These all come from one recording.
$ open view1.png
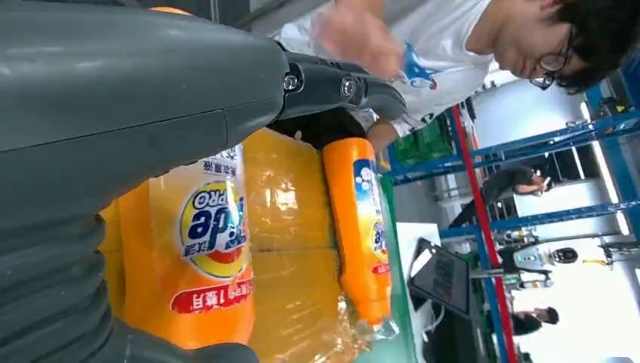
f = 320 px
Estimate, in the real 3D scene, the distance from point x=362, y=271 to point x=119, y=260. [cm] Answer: approximately 28.8 centimetres
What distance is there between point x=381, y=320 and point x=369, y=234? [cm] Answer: approximately 11.5 centimetres
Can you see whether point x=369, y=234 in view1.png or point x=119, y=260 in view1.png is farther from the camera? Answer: point x=369, y=234 in view1.png
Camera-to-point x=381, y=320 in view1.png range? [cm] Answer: approximately 42.9 centimetres
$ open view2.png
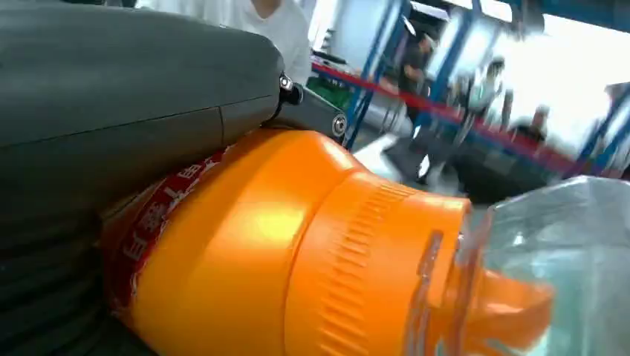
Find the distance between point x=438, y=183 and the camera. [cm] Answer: approximately 75.2 centimetres
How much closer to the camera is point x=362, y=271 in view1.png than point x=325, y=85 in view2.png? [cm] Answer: 204.3 centimetres
